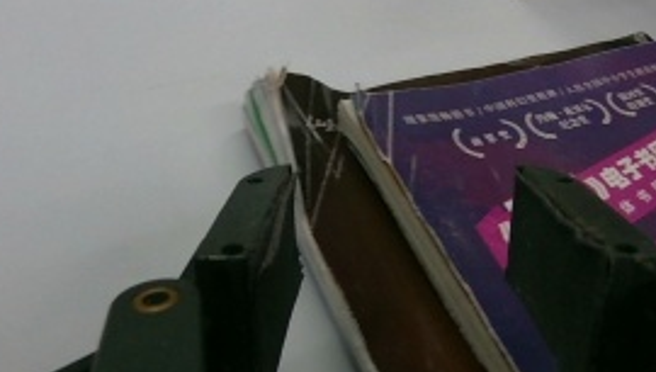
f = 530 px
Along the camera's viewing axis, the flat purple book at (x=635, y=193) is 17.6 cm out.
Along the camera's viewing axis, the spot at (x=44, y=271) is 15.1 cm out.
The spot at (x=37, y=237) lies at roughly 15.7 cm from the camera.
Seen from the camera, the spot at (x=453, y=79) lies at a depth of 21.0 cm.
